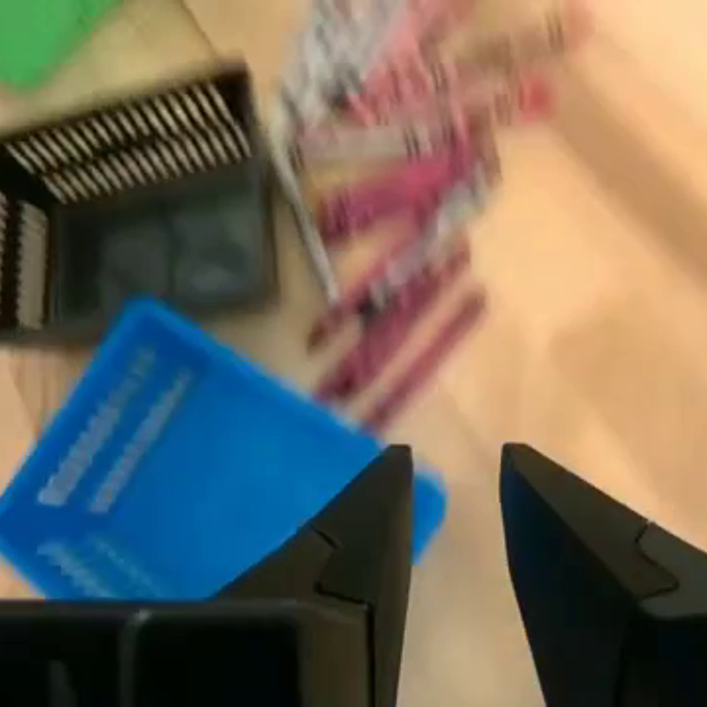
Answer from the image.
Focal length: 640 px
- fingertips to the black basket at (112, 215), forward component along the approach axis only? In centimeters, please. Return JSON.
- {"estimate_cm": 25.5}
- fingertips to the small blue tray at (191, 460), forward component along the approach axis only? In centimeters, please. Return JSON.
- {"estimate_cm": 16.3}
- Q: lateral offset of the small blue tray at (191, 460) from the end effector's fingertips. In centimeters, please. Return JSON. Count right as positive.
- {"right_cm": -11.0}
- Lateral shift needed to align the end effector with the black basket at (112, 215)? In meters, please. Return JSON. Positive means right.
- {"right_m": -0.170}
